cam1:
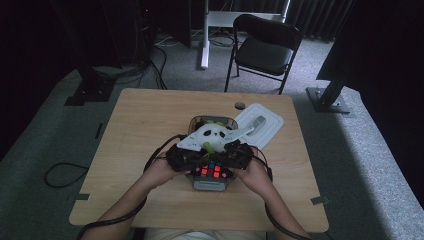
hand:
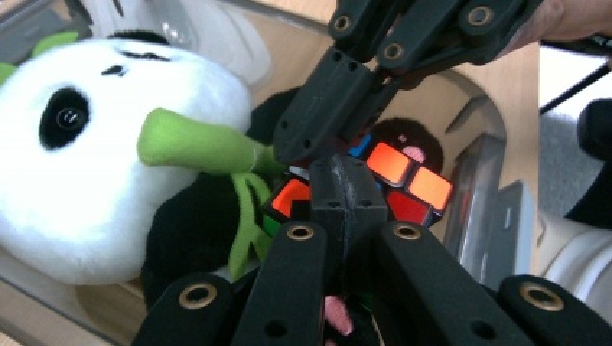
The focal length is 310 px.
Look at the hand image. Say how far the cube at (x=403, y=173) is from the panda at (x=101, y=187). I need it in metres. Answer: 0.113
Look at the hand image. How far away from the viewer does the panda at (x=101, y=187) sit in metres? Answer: 0.120
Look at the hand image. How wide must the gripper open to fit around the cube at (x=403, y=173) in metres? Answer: 0.015
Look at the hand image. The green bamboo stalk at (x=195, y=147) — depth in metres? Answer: 0.102
